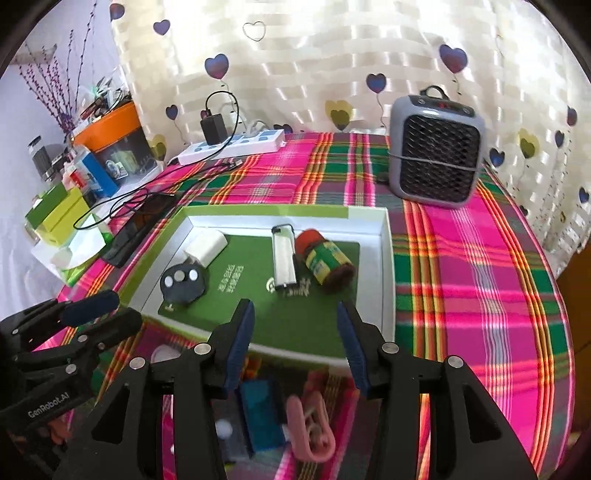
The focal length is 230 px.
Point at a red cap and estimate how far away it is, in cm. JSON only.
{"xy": [310, 235], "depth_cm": 19.9}
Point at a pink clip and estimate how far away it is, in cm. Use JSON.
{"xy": [310, 434], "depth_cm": 10.5}
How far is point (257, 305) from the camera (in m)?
0.19
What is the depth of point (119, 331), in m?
0.10
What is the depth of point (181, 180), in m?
0.41
